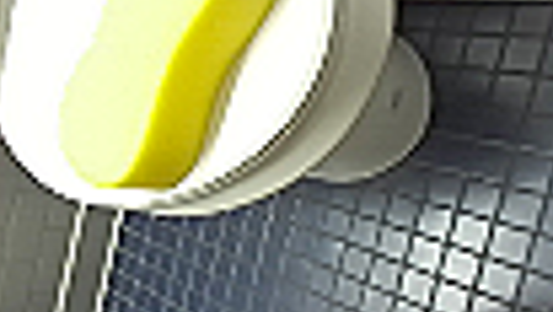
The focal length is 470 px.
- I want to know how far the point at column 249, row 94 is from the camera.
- 36 centimeters.
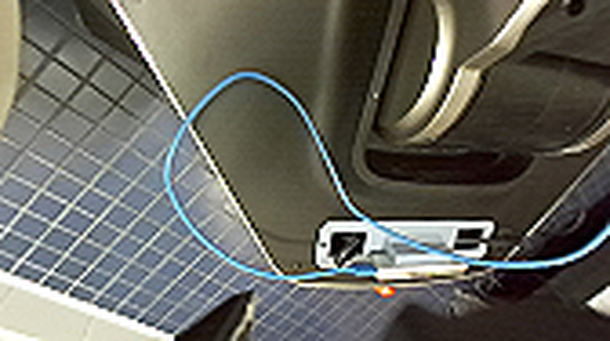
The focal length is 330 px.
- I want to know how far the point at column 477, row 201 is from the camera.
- 36 centimeters.
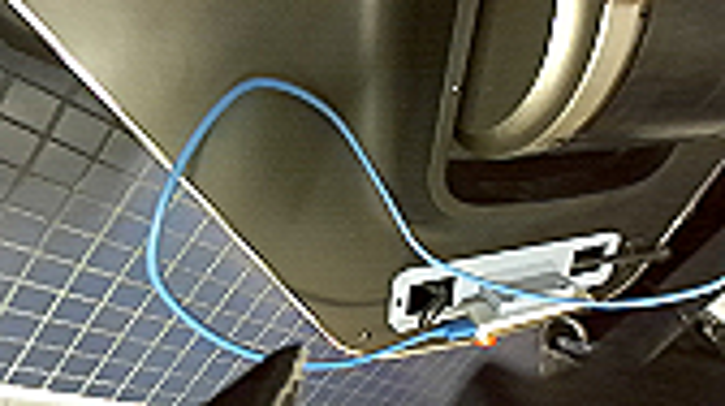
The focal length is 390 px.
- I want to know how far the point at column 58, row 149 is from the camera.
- 44 centimeters.
